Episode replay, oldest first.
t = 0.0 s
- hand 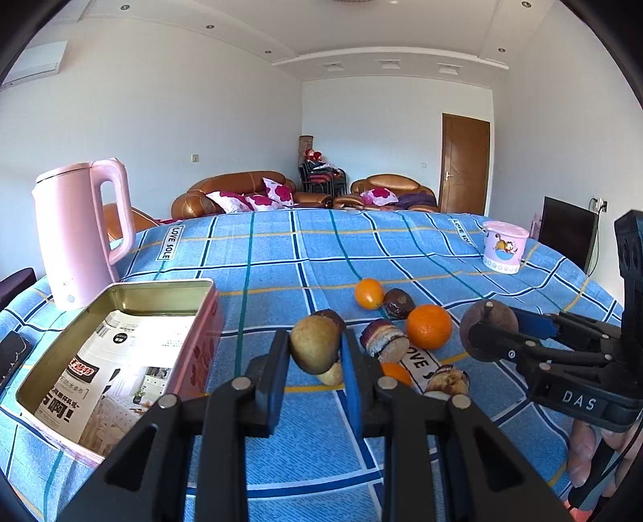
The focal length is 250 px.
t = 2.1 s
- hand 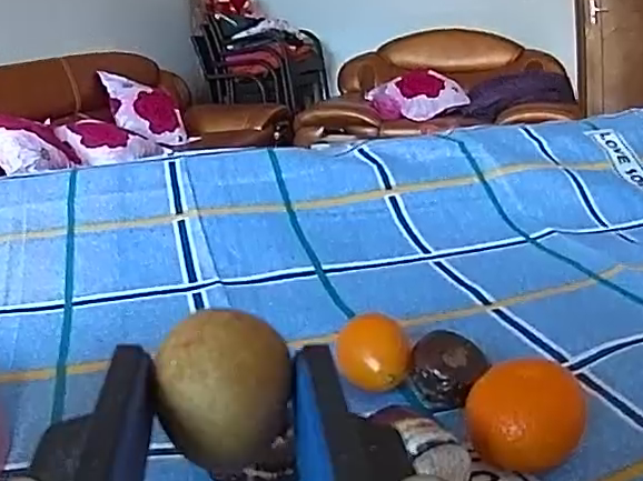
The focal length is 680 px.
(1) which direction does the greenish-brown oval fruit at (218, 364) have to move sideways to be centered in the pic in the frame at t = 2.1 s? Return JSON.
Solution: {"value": "right"}
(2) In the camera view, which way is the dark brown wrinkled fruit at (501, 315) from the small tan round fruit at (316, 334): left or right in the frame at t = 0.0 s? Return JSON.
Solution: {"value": "right"}
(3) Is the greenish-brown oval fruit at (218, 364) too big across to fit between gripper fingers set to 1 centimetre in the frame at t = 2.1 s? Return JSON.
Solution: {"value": true}
